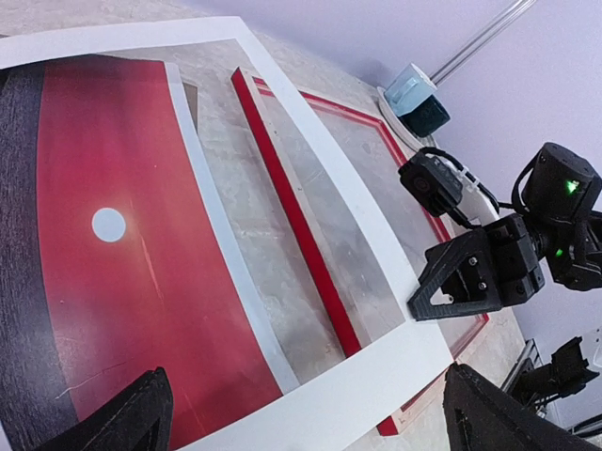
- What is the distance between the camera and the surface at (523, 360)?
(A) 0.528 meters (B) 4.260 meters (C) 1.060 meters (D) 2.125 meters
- (A) 0.528 meters
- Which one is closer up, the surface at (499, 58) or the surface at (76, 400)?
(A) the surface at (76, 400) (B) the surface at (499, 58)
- (A) the surface at (76, 400)
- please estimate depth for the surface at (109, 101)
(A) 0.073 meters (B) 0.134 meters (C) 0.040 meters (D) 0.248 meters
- (D) 0.248 meters
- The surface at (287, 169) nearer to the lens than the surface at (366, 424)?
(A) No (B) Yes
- (A) No
